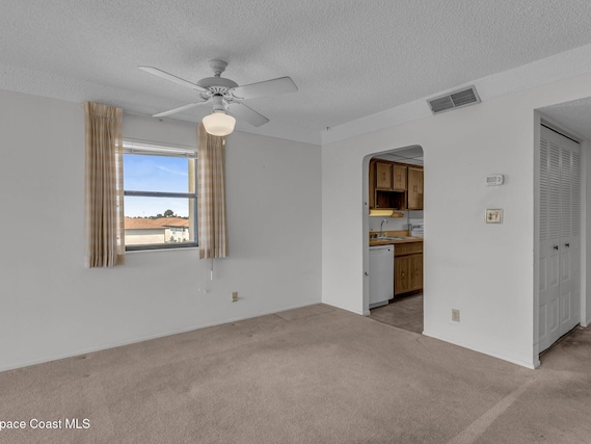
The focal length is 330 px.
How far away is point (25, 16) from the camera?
6.58ft

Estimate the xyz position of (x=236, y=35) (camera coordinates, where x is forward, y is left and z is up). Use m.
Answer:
(2.27, 0.41, 1.29)

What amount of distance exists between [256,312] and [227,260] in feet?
2.66

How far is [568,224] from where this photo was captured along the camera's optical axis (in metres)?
3.64

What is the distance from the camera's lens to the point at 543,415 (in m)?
2.20

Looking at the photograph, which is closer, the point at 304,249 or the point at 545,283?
the point at 545,283

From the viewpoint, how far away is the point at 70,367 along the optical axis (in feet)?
9.06

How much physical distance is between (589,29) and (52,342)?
4848 millimetres

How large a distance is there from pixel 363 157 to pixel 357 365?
2.55 m

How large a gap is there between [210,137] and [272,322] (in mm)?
2326

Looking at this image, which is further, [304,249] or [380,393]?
[304,249]

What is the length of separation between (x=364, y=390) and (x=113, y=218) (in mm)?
2692

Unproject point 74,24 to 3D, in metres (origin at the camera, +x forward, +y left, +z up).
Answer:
(2.10, 1.45, 1.29)

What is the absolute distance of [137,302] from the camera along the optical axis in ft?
11.1

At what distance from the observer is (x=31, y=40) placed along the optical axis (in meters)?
2.27

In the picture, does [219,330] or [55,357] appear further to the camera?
[219,330]

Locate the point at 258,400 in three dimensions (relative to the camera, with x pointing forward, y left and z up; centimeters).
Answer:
(233, 27, -127)

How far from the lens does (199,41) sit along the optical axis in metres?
2.32

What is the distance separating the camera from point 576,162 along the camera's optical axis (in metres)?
3.81

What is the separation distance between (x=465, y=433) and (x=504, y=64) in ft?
9.10

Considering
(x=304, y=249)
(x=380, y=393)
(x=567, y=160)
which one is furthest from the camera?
(x=304, y=249)

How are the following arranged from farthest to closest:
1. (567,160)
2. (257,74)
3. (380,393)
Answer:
(567,160)
(257,74)
(380,393)

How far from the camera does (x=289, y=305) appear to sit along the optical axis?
4.59 metres
